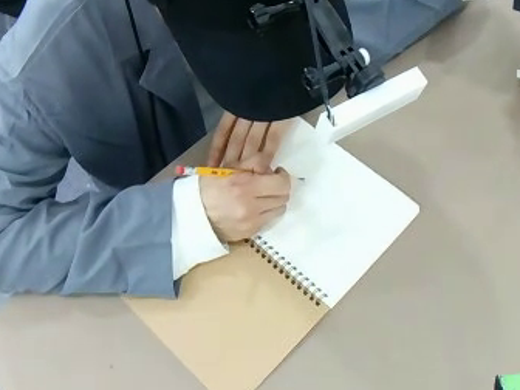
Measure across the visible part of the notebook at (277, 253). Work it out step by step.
True span ≈ 28.1 cm
Endpoints: (178, 357), (363, 164)
Apparent span = √((363 − 178)² + (357 − 164)²) = 267 px
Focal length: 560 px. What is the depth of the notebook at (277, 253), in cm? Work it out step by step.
Depth = focal length × true span / apparent span = 560 × 28.1 / 267 = 58.9 cm
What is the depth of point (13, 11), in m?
1.70
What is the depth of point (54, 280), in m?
0.56
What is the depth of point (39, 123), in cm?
53.5
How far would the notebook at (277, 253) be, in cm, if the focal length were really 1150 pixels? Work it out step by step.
Depth = focal length × true span / apparent span = 1150 × 28.1 / 267 = 121.0 cm
